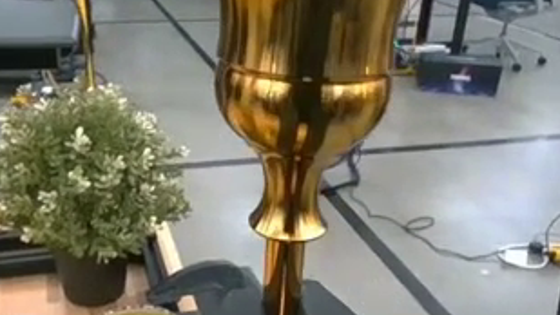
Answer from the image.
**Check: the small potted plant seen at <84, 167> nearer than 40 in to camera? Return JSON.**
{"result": true}

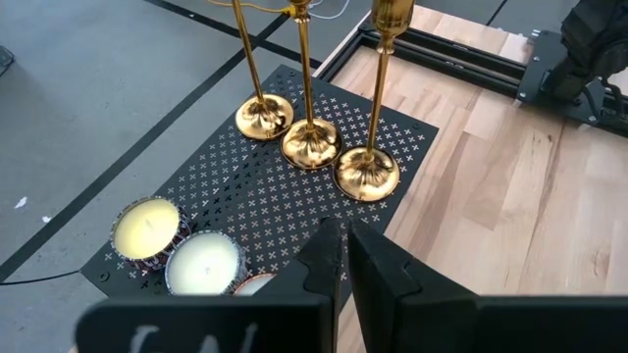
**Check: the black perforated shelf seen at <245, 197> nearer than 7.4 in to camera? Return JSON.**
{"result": false}

